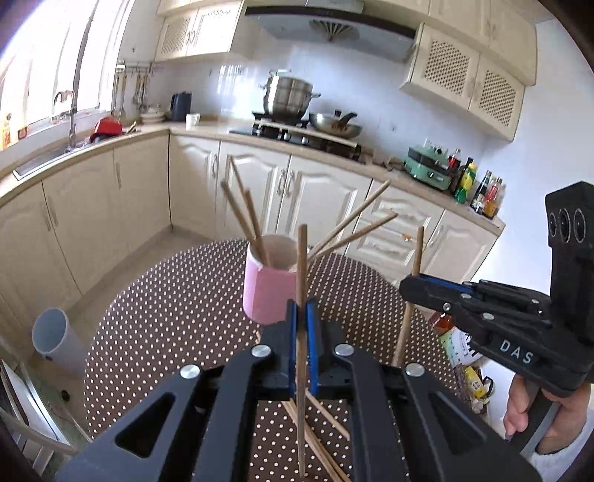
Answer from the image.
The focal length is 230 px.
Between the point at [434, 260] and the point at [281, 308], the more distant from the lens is the point at [434, 260].
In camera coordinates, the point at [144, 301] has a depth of 26.1 cm.
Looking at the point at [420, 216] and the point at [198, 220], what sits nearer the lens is the point at [420, 216].
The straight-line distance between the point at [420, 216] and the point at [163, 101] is 196.0 cm.
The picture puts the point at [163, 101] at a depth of 129.4 cm.
